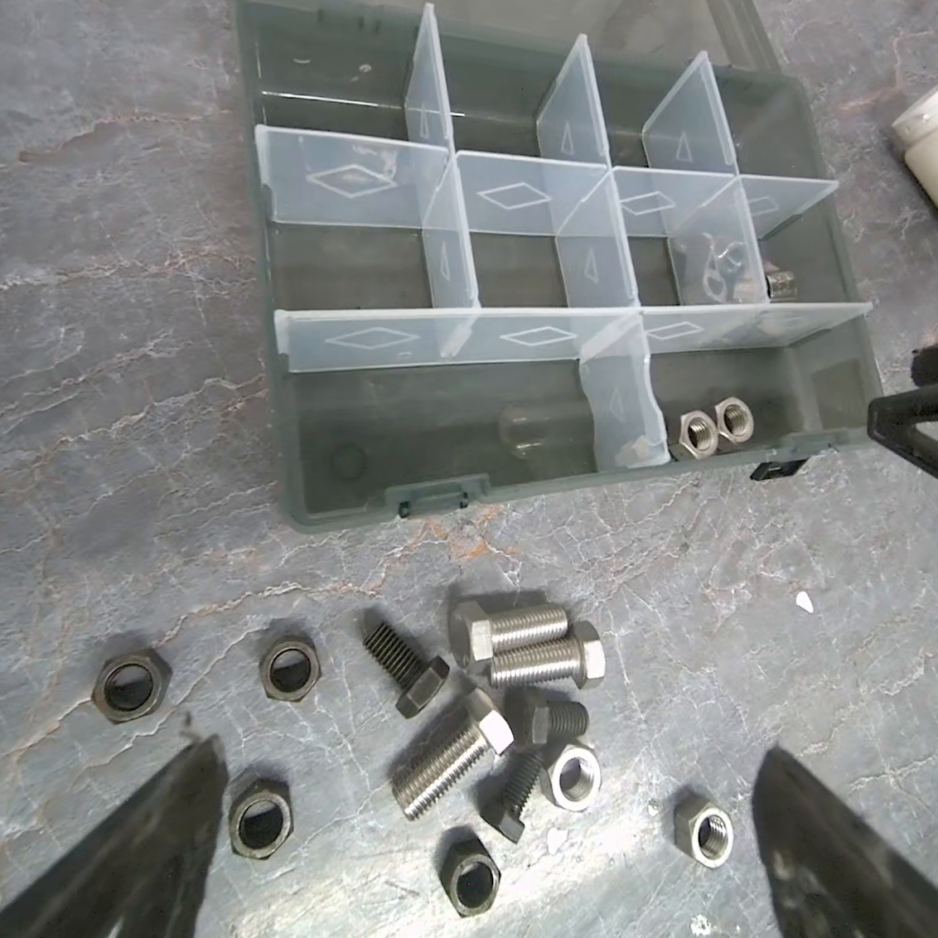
Q1. How should the TCP move, along its own three axes, to reach the black nut at (x=472, y=877)? Use millimeters.
A1. 4 mm to the left, 152 mm down, 64 mm forward

Q2. The silver nut at (x=704, y=831), left or right of the fingertips, and how much? Use millimeters.
A2. 104 mm to the right

Q3. Along the approach axis, how far is the silver nut at (x=704, y=831) ahead of the jaws? Use millimeters.
A3. roughly 96 mm

Q4. From the gripper's perspective, how far above or below its aim is the silver nut at (x=704, y=831)? Use millimeters.
A4. 177 mm down

